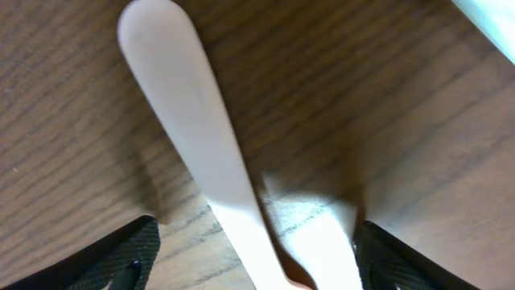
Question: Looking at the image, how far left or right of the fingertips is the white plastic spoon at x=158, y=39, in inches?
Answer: Left: 1.1 inches

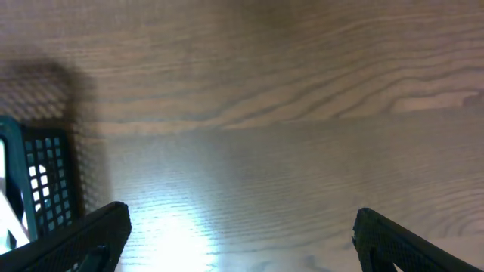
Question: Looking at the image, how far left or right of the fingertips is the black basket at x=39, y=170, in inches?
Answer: Left: 7.8 inches

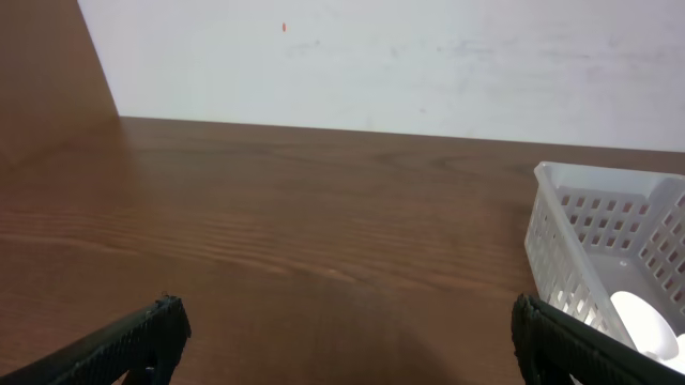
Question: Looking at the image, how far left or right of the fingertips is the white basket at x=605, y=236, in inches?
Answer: Right: 10.1 inches

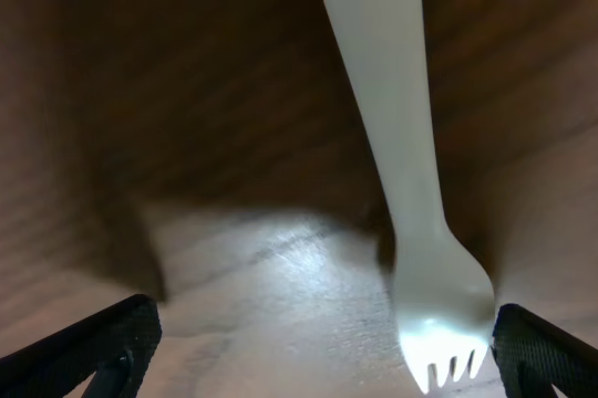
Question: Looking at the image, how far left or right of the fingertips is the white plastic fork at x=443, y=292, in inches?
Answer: Right: 1.2 inches

